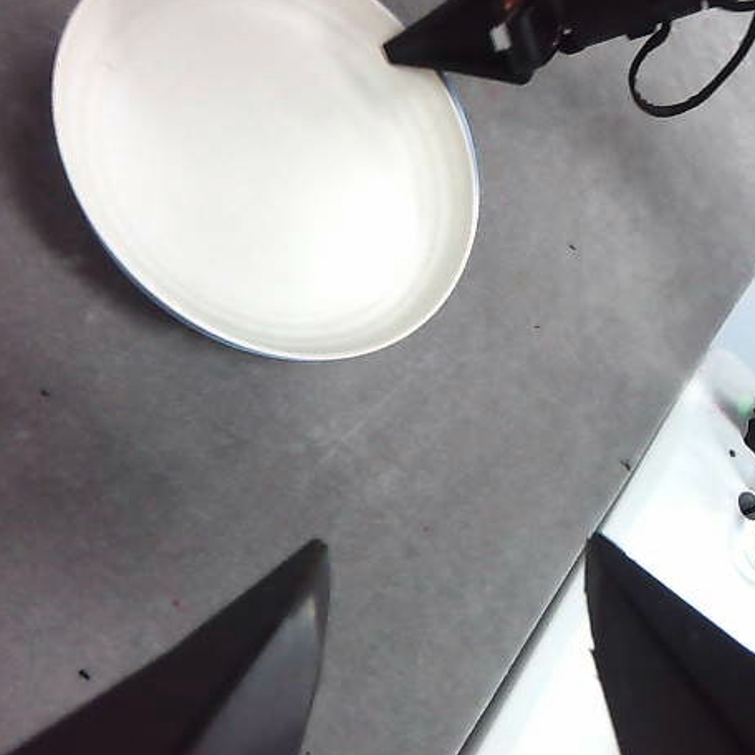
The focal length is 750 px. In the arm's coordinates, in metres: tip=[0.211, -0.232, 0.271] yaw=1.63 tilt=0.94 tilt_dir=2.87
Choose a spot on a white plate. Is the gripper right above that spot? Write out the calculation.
White plate: at (275, 177)
Spot straight below the gripper: (223, 711)
Offset right in the image ≈ -0.019 m, ignoring height (the point only appears right of the landing spot because of the viewpoint)
Offset up in the image ≈ 0.258 m
Image right, in the arm's axes = (cos(yaw), sin(yaw)) = (cos(1.63), sin(1.63)) = (-0.059, 0.998)
Image up, in the arm's axes = (-sin(yaw), cos(yaw)) = (-0.998, -0.059)
Move = offset right · image right + offset up · image up = -0.019 · (-0.059, 0.998) + 0.258 · (-0.998, -0.059) = (-0.256, -0.034) m
Goal = tip + move = (0.211, -0.232) + (-0.256, -0.034) = (-0.045, -0.266) m
Length of the move = √((-0.256)² + (-0.034)²) = 0.258 m
Lined up (within 0.02 m)? 0.258 ≥ 0.02, so no
